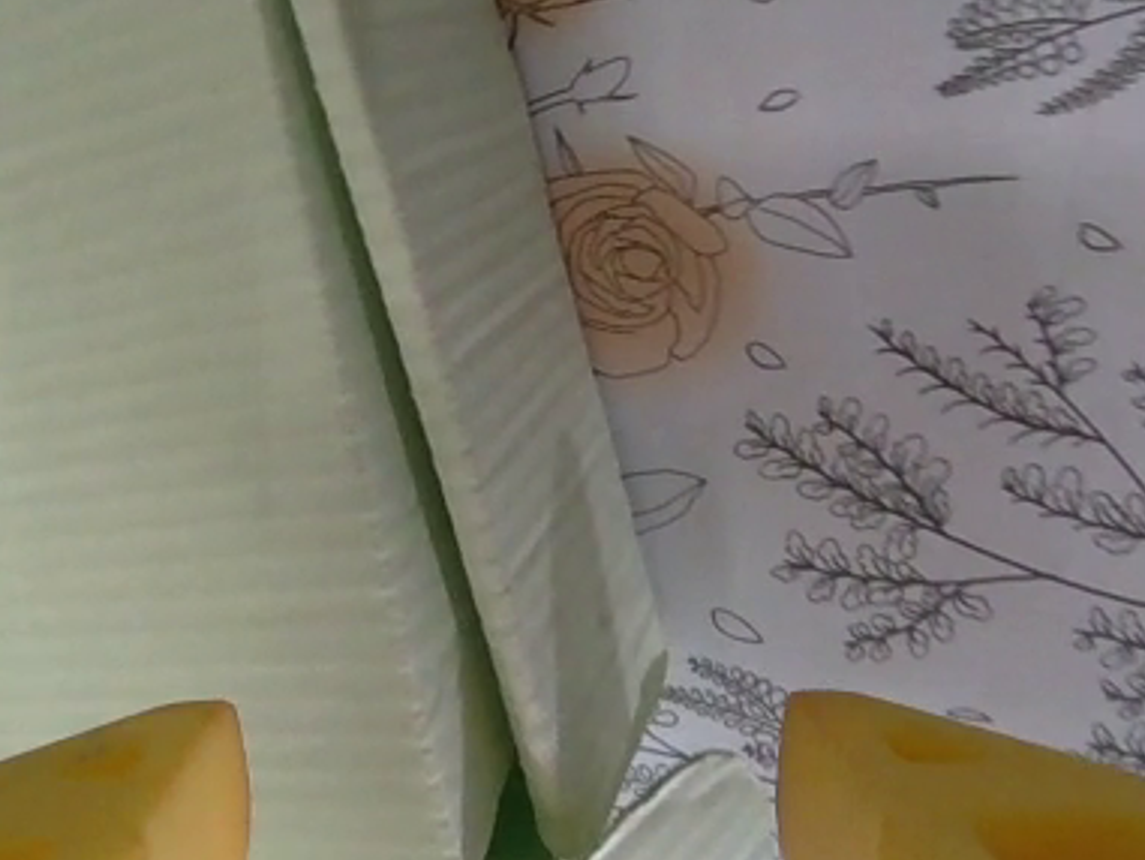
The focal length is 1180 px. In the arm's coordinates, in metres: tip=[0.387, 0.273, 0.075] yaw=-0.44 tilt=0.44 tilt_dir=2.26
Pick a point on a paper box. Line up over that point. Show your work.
Paper box: at (52, 338)
Going straight down, the gripper lands at: (692, 475)
Error right in the image ≈ -0.054 m
Error up in the image ≈ 0.025 m
Image right, in the arm's axes = (cos(yaw), sin(yaw)) = (cos(-0.44), sin(-0.44)) = (0.905, -0.426)
Image up, in the arm's axes = (-sin(yaw), cos(yaw)) = (0.426, 0.905)
Move = error right × image right + error up × image up = -0.054 × (0.905, -0.426) + 0.025 × (0.426, 0.905) = (-0.038, 0.046) m
New position = tip + move = (0.387, 0.273) + (-0.038, 0.046) = (0.349, 0.319) m
Distance to move = √((-0.038)² + 0.046²) = 0.060 m
Lined up before the move (within 0.02 m)? 0.060 ≥ 0.02, so no
